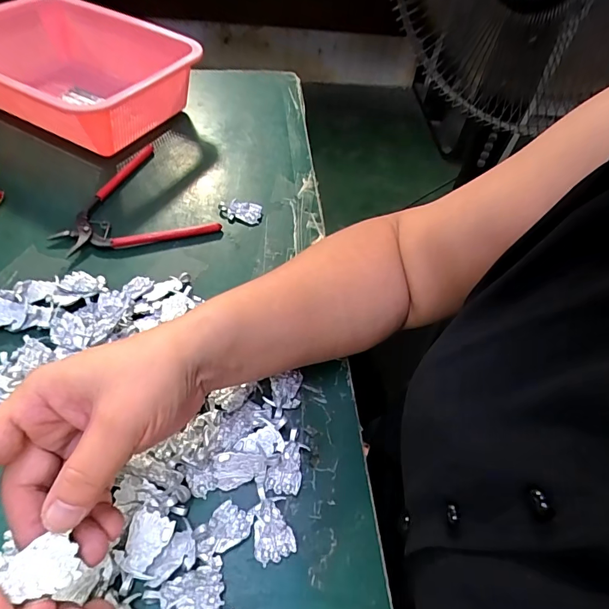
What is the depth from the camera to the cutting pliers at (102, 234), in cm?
43.6
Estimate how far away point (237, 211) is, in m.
0.432
